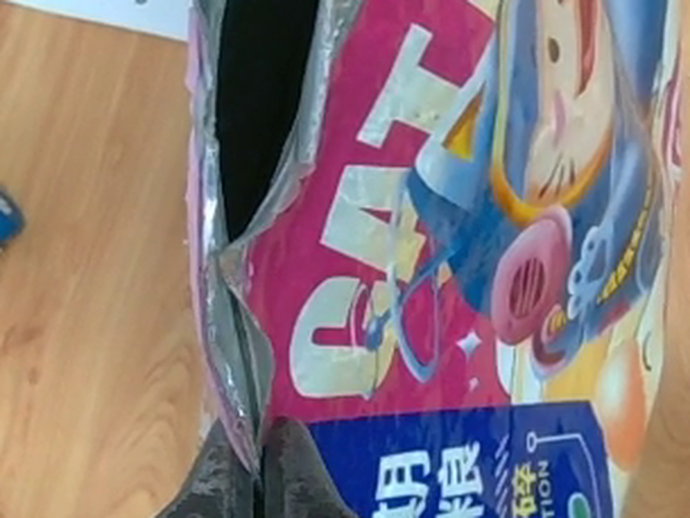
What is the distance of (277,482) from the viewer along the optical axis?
112mm

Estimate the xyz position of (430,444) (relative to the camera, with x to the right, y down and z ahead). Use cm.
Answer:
(1.6, 3.6, 18.8)

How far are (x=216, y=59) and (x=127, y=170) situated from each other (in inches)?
13.83

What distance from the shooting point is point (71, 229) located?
468 millimetres

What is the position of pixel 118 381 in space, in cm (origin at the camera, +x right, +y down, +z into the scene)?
(-10.9, 5.9, 46.0)

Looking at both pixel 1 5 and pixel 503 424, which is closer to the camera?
pixel 503 424

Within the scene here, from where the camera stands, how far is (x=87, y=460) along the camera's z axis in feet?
1.51

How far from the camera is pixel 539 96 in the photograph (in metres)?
0.19

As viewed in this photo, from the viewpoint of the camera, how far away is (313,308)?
146 millimetres

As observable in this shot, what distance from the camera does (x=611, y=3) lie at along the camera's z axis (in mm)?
259

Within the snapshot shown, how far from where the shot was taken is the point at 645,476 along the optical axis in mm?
408

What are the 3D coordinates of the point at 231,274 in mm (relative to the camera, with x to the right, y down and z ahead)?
(-15, 2, 128)

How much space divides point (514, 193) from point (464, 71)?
0.04 meters

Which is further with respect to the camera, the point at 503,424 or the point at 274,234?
the point at 503,424

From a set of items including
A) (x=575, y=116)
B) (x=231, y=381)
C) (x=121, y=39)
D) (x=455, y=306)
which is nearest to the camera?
(x=231, y=381)

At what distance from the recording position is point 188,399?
0.45m

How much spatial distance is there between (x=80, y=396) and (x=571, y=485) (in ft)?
0.93

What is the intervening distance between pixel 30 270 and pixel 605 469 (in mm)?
309

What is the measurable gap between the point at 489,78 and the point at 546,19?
0.097 ft

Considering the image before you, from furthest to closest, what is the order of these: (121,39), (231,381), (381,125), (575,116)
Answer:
(121,39) → (575,116) → (381,125) → (231,381)

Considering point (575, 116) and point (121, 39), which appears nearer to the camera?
point (575, 116)

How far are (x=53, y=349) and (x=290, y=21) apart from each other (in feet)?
1.21

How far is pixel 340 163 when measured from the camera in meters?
0.14
